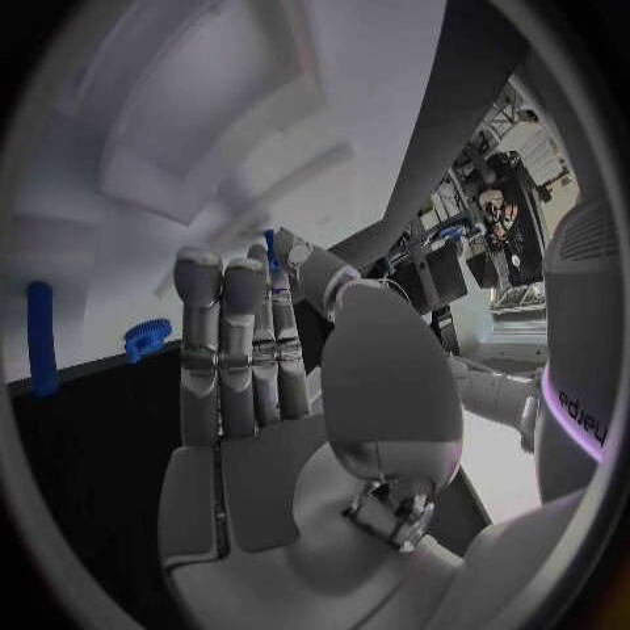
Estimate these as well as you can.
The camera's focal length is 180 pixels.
Q1. How far does the camera sit from the surface at (452, 256)?
1. 194 cm 2. 44 cm 3. 92 cm 4. 21 cm
A1. 3

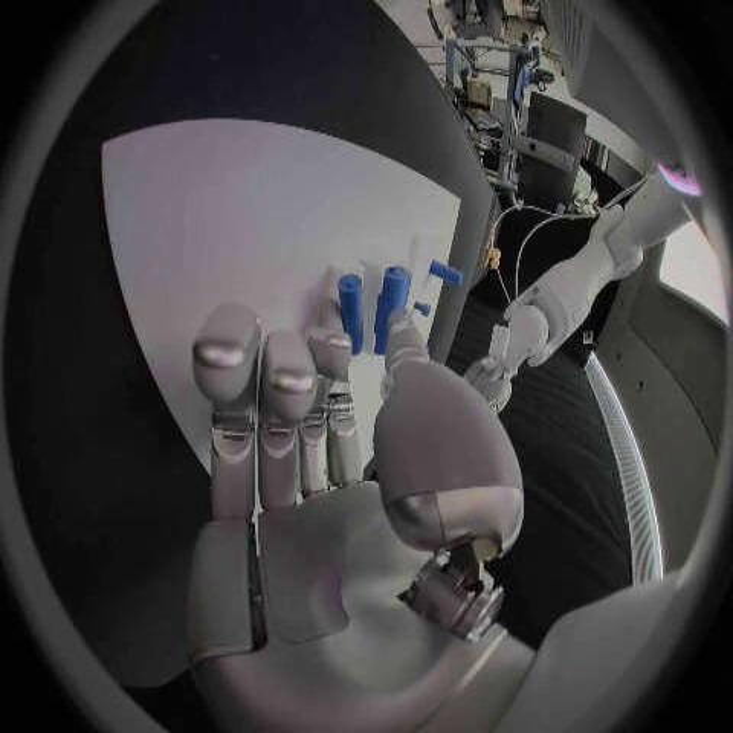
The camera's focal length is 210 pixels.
Q2. How far does the camera sit from the surface at (289, 225)?
1. 10 cm 2. 22 cm
A2. 1

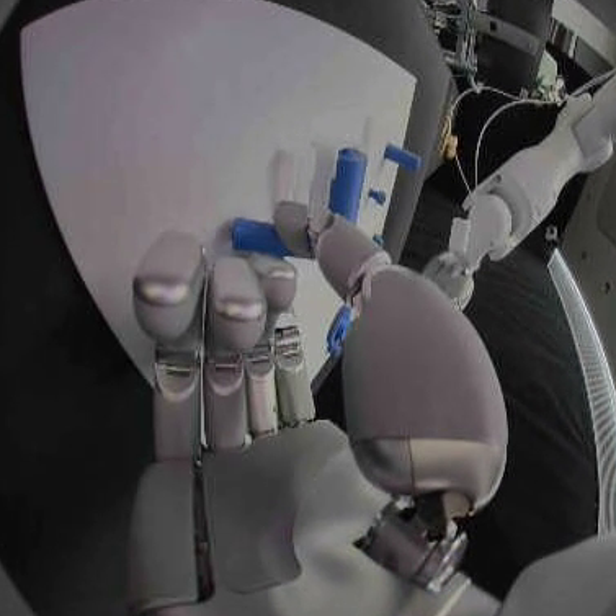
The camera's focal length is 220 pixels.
Q3. How far does the camera sit from the surface at (252, 229)?
1. 12 cm 2. 7 cm
A3. 1

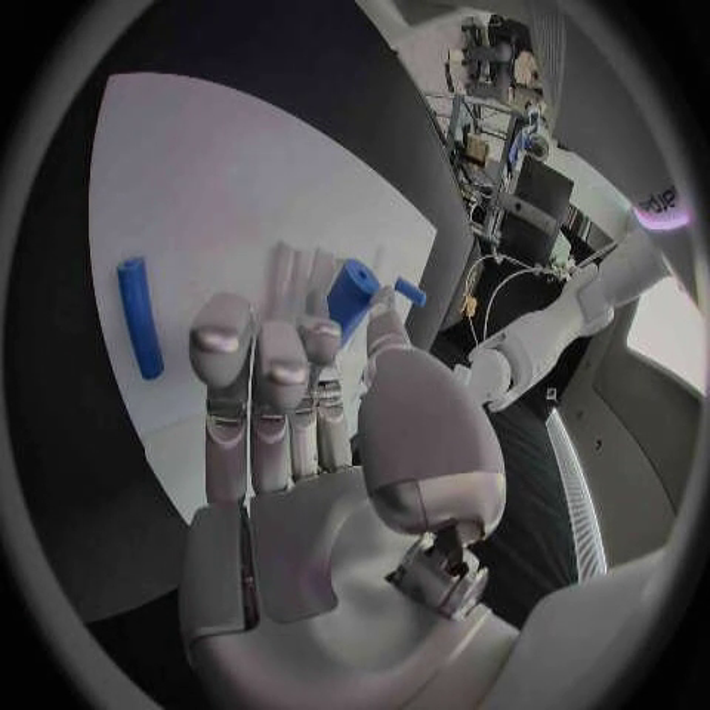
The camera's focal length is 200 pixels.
Q4. How far does the camera sit from the surface at (383, 216)?
1. 34 cm 2. 19 cm
A4. 2

